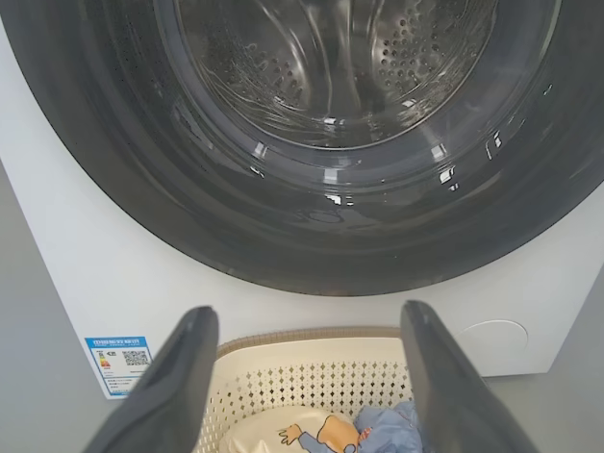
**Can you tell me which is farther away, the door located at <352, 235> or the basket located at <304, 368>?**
The basket.

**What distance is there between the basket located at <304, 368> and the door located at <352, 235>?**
~0.210 meters.

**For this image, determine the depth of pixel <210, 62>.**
~0.389 meters.

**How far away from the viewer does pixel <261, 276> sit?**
~0.443 meters.

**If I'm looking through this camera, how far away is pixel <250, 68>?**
~0.417 meters.

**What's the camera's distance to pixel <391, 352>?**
~0.548 meters.

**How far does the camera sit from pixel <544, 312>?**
~0.549 meters.

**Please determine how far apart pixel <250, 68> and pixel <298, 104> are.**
~0.053 meters.

